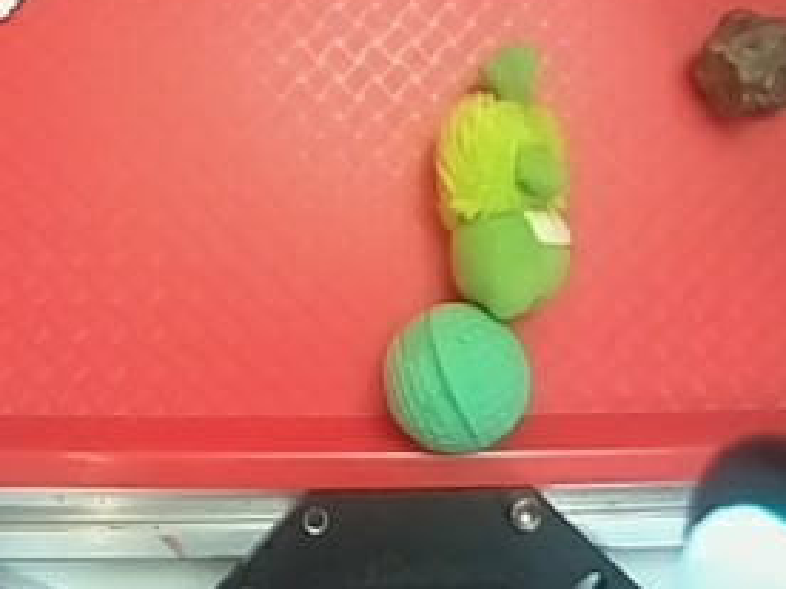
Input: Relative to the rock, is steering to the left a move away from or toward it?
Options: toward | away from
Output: away from
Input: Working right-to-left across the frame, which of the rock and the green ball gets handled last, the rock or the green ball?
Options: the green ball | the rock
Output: the green ball
